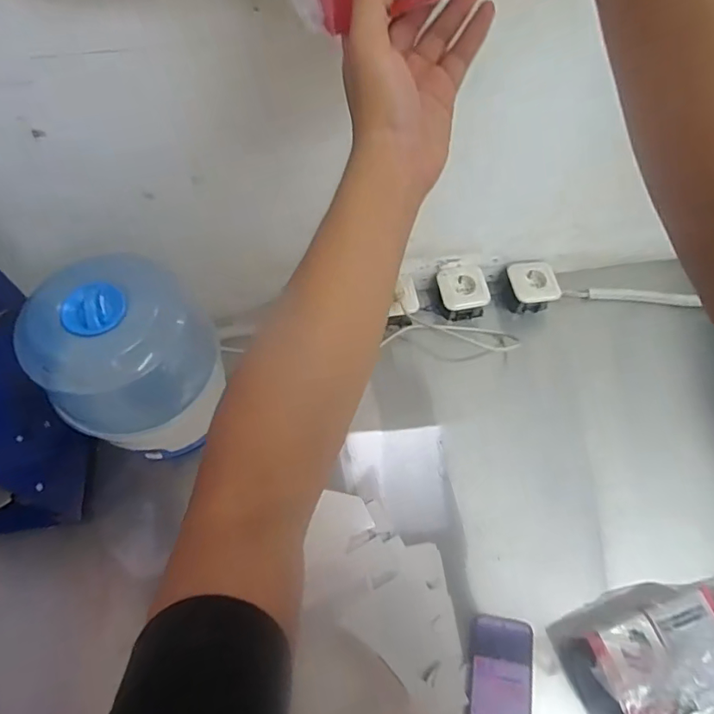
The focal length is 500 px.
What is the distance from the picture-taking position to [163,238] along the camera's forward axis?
2.270ft

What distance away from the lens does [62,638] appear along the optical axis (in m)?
0.745

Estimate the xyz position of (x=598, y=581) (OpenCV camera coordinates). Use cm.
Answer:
(49.0, 45.4, 98.5)

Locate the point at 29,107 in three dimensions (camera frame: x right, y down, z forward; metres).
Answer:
(-0.344, -0.262, 0.554)

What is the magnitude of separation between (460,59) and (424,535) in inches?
36.17

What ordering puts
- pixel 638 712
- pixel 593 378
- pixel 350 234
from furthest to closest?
pixel 593 378, pixel 638 712, pixel 350 234

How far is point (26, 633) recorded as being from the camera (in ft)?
2.379

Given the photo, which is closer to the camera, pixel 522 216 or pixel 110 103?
pixel 110 103

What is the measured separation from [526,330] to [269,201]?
587mm

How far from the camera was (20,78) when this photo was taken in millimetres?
530

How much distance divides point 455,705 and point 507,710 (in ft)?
0.208

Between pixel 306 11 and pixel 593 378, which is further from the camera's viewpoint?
pixel 593 378

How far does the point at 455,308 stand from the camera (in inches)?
33.79

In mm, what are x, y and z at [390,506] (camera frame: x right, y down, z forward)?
(74, 328, 1085)

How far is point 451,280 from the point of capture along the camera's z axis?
868mm

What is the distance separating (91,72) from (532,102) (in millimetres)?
581

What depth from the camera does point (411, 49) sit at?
37.8cm

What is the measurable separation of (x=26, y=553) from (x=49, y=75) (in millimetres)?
672

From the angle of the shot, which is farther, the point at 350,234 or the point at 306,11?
the point at 306,11

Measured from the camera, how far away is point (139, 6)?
19.85 inches

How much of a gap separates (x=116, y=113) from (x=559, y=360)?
850 mm

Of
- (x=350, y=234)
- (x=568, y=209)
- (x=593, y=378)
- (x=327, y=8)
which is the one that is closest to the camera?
(x=350, y=234)

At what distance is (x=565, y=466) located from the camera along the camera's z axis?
1045mm
